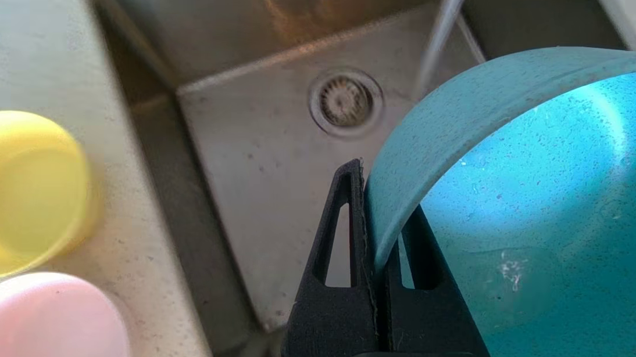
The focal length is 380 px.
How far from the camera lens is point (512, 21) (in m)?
0.537

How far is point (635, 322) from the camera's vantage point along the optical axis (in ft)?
0.410

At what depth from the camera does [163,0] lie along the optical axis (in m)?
0.420

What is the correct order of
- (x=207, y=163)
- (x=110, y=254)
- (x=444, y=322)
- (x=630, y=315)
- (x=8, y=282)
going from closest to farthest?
(x=444, y=322) < (x=630, y=315) < (x=8, y=282) < (x=110, y=254) < (x=207, y=163)

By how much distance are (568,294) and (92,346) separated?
1.023 feet

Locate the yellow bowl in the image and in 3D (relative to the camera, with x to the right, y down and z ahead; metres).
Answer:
[18,191], at (-0.245, 0.011, 0.309)

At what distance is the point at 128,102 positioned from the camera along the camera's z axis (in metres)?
0.357

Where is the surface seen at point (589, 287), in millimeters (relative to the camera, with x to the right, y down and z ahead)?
(104, 42, 139)

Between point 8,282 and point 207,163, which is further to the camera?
point 207,163

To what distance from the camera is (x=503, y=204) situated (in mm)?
152

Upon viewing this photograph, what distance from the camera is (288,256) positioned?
0.538m

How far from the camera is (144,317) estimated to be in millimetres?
298

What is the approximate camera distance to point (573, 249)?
5.79 inches

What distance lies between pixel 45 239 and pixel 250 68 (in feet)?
1.268

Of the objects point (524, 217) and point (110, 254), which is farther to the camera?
point (110, 254)

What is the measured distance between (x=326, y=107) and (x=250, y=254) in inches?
10.15

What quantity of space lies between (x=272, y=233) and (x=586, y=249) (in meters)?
0.440

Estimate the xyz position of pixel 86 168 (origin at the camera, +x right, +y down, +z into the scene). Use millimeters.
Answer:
(-171, -7, 279)
